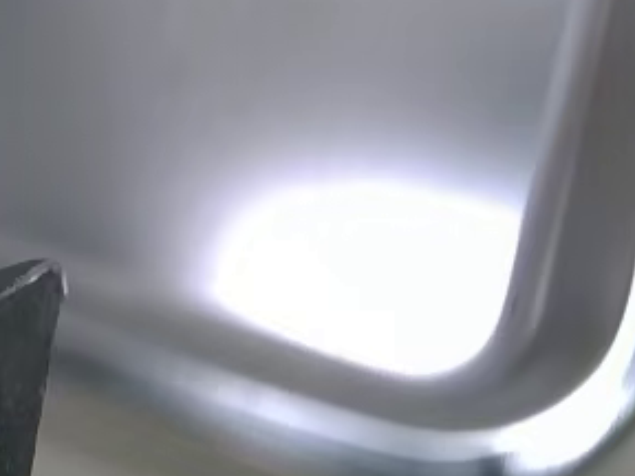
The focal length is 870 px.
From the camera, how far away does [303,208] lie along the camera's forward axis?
19.7 centimetres

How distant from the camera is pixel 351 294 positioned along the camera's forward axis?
18.8 cm

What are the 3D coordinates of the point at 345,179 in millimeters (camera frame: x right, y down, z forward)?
(6, -13, 200)

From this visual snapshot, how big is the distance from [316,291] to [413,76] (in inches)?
2.38

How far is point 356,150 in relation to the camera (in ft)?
0.666

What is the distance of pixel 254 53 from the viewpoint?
0.215m

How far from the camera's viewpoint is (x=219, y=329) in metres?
0.186

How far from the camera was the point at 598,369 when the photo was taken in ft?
0.481

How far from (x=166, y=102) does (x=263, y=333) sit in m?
0.064

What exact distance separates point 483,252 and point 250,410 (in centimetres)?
6.8

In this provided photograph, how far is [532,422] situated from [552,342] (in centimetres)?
3.3

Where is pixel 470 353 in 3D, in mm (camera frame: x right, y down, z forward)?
(31, 24, 180)

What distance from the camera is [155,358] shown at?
159 mm

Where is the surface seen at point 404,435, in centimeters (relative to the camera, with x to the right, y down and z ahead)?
(1.4, 3.3, 14.7)

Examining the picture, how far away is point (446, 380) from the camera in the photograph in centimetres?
17.7

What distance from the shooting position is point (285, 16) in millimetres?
219

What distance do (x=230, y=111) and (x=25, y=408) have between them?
131 millimetres
